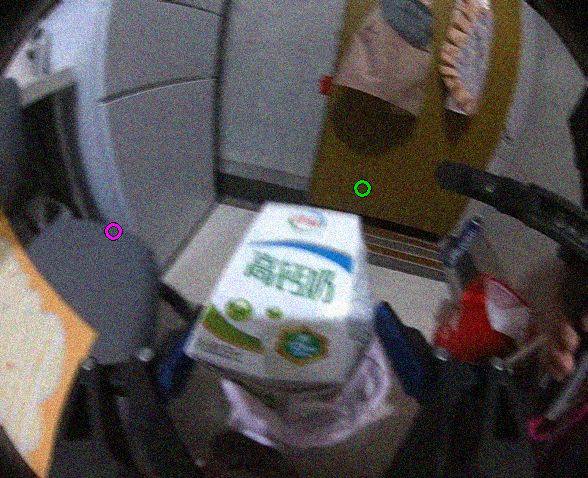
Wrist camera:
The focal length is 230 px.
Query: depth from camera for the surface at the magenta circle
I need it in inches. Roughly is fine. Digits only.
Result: 8
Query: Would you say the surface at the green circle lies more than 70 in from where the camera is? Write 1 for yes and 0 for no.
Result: 0
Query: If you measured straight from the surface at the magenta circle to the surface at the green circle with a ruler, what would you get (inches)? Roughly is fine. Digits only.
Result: 34
